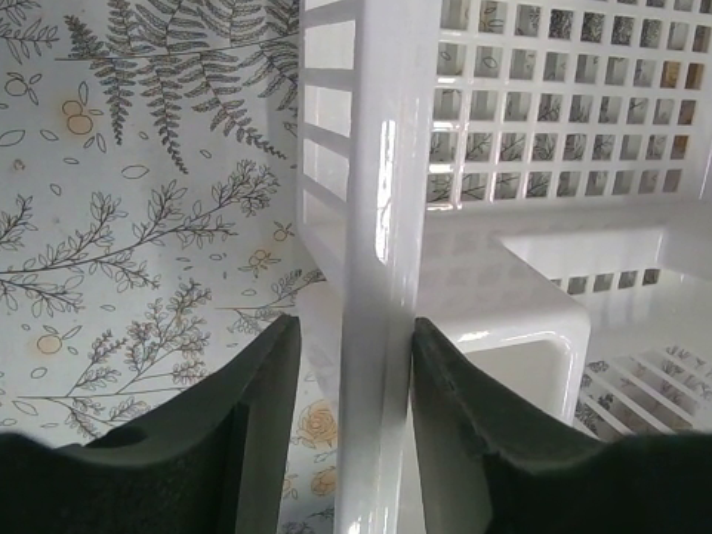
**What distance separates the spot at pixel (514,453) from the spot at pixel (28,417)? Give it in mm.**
Around 250 mm.

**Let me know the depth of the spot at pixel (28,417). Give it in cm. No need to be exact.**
It's 25 cm away.

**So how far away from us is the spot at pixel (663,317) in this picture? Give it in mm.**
Its depth is about 365 mm.

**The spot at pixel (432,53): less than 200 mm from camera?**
Yes

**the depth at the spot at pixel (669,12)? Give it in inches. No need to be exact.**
Looks like 12 in.

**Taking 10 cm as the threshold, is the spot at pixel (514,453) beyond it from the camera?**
No

